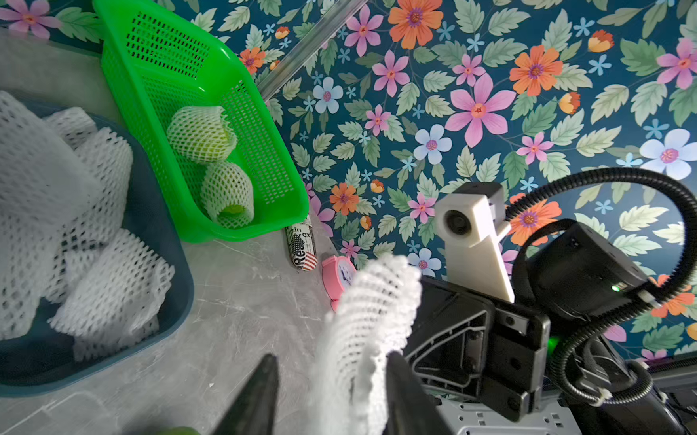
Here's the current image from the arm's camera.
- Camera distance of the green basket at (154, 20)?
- It's roughly 15.7 in from the lens.
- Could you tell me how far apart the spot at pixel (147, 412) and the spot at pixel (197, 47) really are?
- Straight line: 20.7 in.
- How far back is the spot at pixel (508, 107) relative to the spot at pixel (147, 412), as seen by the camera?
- The gap is 12.4 in.
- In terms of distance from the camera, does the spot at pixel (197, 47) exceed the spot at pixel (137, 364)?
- yes
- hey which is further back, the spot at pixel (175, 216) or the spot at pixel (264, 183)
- That's the spot at pixel (264, 183).
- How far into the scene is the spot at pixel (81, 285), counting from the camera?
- It's roughly 9.4 in from the lens.
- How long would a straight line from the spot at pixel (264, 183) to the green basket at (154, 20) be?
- I get 11.5 in.
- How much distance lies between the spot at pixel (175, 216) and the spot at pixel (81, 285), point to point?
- My estimate is 4.3 in.
